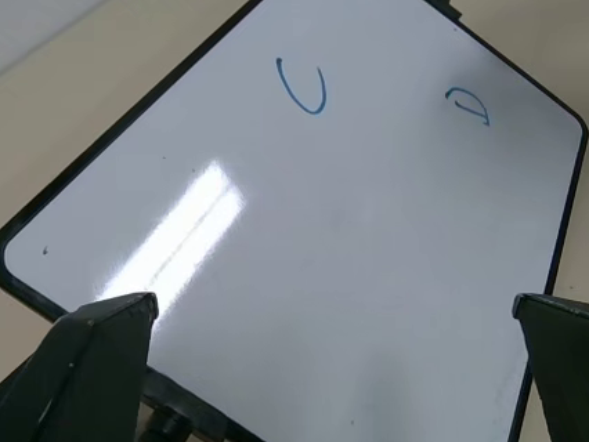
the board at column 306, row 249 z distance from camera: 21.3 cm
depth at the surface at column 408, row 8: 32.7 cm
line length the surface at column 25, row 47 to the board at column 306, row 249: 53.7 cm
